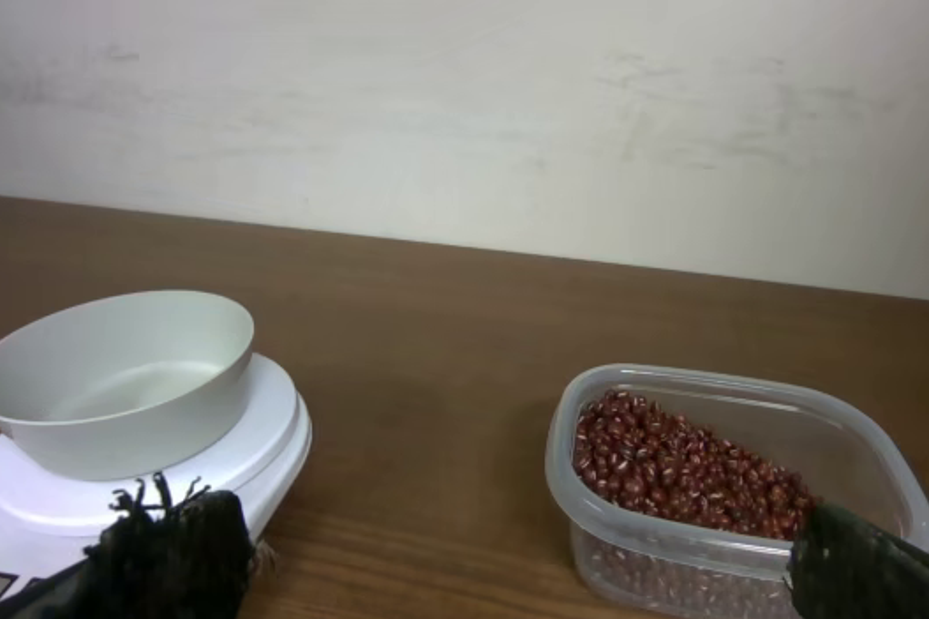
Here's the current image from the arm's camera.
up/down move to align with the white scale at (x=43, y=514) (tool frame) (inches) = 4.5 down
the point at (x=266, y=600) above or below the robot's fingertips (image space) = below
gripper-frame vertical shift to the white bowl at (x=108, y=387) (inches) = 3.9 down
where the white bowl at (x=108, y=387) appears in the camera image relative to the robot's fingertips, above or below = above
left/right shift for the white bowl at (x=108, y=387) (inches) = 9.5 left
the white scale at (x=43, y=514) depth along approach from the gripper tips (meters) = 0.120
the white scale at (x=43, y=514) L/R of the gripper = left
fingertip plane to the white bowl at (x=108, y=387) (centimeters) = 20.3
